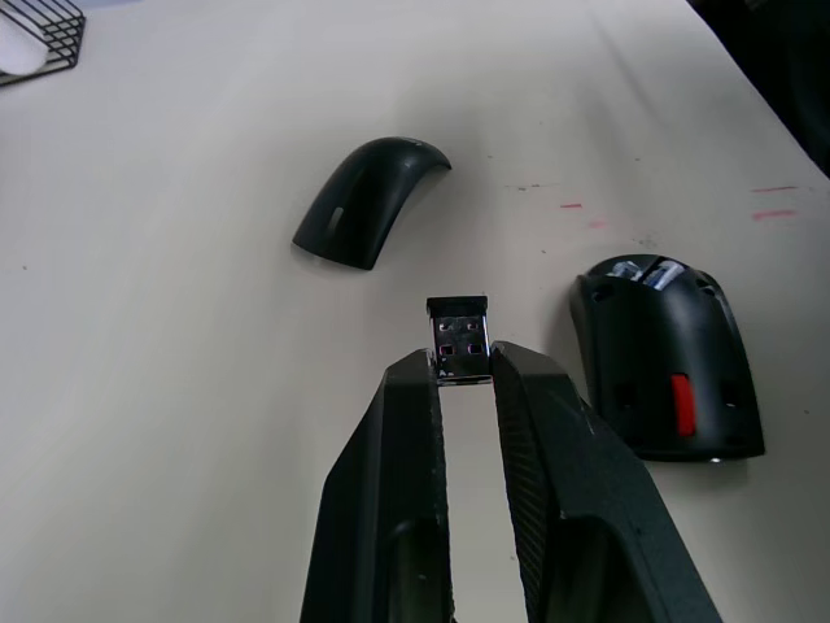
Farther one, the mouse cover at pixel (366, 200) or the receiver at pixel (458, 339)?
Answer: mouse cover
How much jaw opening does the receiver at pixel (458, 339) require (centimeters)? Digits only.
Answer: 1.1
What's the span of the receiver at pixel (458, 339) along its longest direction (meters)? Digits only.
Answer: 0.019
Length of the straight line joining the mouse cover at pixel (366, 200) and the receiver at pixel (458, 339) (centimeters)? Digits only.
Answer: 19.3
